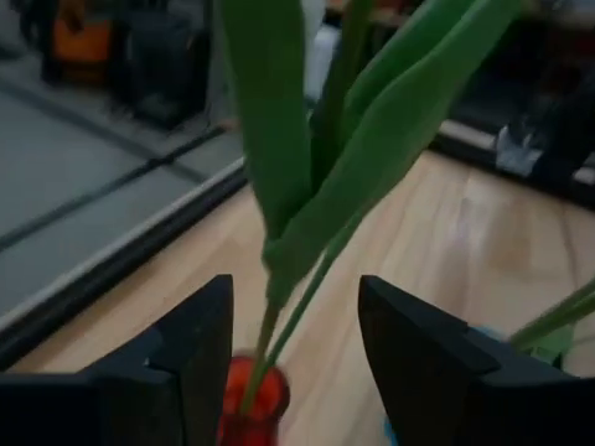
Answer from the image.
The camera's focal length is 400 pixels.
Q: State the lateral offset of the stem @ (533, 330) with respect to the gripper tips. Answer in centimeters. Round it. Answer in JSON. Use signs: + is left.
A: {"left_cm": -13}
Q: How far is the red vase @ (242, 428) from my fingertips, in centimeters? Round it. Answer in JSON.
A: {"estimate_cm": 9}
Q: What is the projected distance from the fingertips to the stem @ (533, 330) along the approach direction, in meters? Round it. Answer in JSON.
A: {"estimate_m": 0.09}
